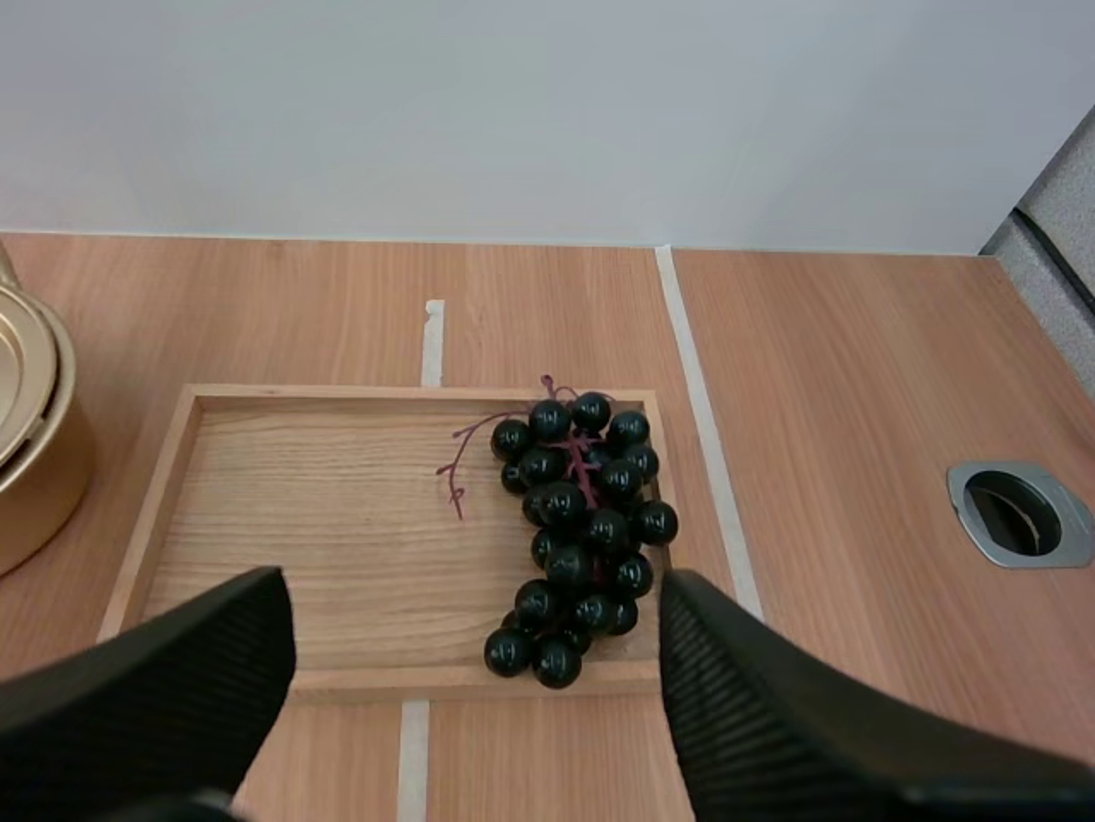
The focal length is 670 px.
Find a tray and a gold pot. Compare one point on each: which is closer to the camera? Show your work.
Tray: at (305, 480), depth ≈ 34.4 cm
Gold pot: at (47, 452), depth ≈ 28.7 cm
Depths: 28.7 < 34.4
Closer to the camera: gold pot
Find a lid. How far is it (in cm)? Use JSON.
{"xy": [28, 351], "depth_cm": 29.9}
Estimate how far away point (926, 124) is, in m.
0.42
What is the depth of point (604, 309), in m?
0.45
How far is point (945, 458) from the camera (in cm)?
39.7
